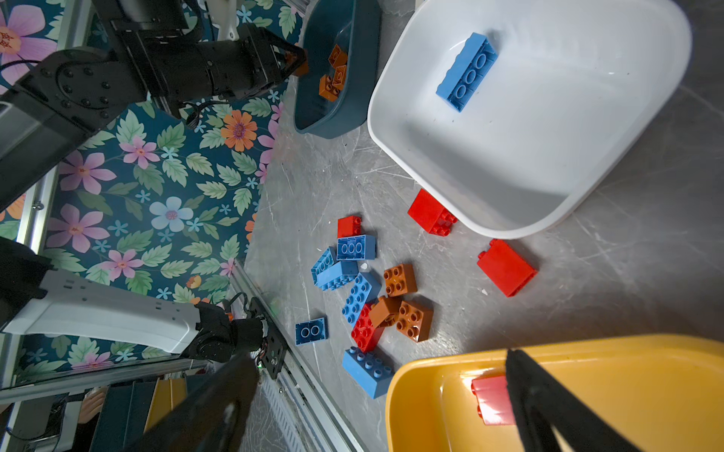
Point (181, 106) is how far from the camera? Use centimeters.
28.7 centimeters
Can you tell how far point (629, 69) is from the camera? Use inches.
7.4 inches
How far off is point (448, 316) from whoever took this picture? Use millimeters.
268 millimeters
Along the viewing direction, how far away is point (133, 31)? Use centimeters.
24.2 centimeters
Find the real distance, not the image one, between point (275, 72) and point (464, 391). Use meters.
0.412 meters
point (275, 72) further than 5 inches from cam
yes
